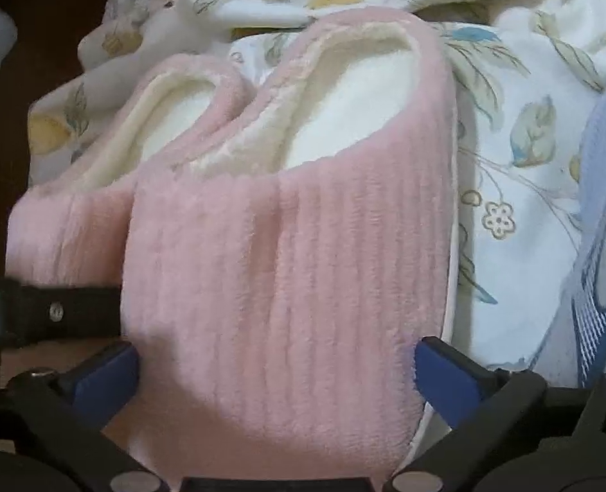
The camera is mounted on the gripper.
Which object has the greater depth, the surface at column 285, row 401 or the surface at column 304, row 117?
the surface at column 304, row 117
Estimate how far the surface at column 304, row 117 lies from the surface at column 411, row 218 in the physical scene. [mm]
approximately 79mm
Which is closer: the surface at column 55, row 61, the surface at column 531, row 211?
the surface at column 531, row 211
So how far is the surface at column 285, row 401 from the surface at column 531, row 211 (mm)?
approximately 131mm
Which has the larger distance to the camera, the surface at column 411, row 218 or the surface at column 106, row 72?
the surface at column 106, row 72
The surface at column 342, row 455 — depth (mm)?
approximately 128mm
